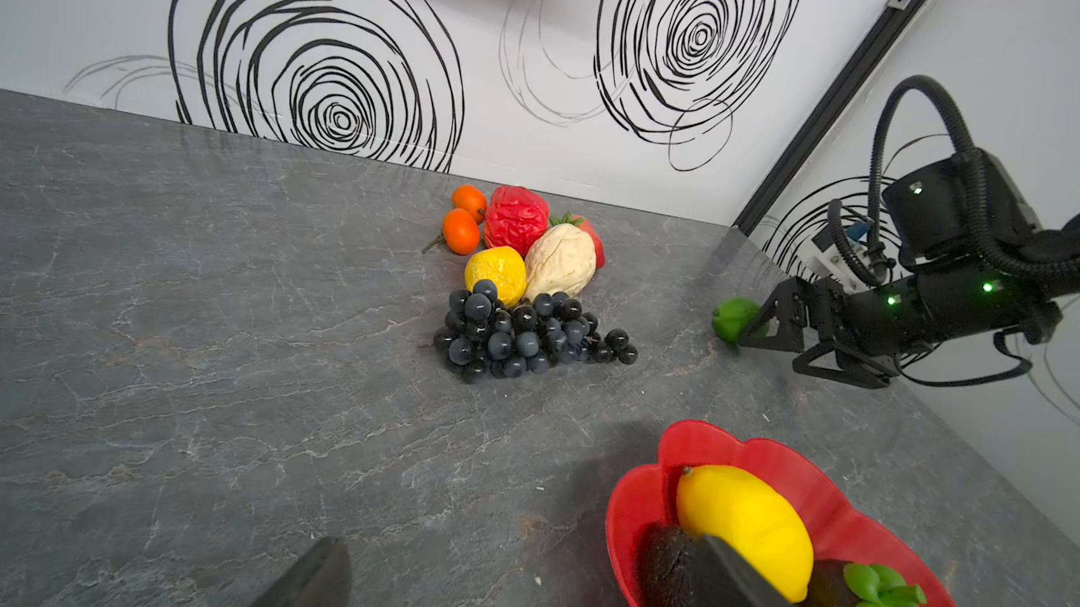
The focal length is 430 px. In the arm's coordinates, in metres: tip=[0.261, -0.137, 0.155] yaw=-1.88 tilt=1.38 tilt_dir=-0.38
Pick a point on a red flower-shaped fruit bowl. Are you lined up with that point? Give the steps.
Red flower-shaped fruit bowl: pixel (846, 536)
Where the gripper would land, going straight down: below the image
Gap right in the image ≈ 0.287 m
Gap up in the image ≈ 0.099 m
Image right, in the arm's axes = (cos(yaw), sin(yaw)) = (cos(-1.88), sin(-1.88)) = (-0.304, -0.953)
Image up, in the arm's axes = (-sin(yaw), cos(yaw)) = (0.953, -0.304)
Move = gap right · image right + gap up · image up = 0.287 · (-0.304, -0.953) + 0.099 · (0.953, -0.304) = (0.007, -0.304) m
Target = tip + move = (0.261, -0.137) + (0.007, -0.304) = (0.268, -0.441) m
Length of the move = √(0.007² + (-0.304)²) = 0.304 m
Lined up (within 0.02 m)? 0.304 ≥ 0.02, so no
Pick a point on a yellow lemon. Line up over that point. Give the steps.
Yellow lemon: pixel (727, 504)
Where the gripper would land, going straight down: below the image
Gap right in the image ≈ 0.164 m
Gap up in the image ≈ 0.087 m
Image right, in the arm's axes = (cos(yaw), sin(yaw)) = (cos(-1.88), sin(-1.88)) = (-0.304, -0.953)
Image up, in the arm's axes = (-sin(yaw), cos(yaw)) = (0.953, -0.304)
Move = gap right · image right + gap up · image up = 0.164 · (-0.304, -0.953) + 0.087 · (0.953, -0.304) = (0.033, -0.183) m
Target = tip + move = (0.261, -0.137) + (0.033, -0.183) = (0.294, -0.320) m
Length of the move = √(0.033² + (-0.183)²) = 0.186 m
Lined up to begin with (within 0.02 m)? 0.186 ≥ 0.02, so no
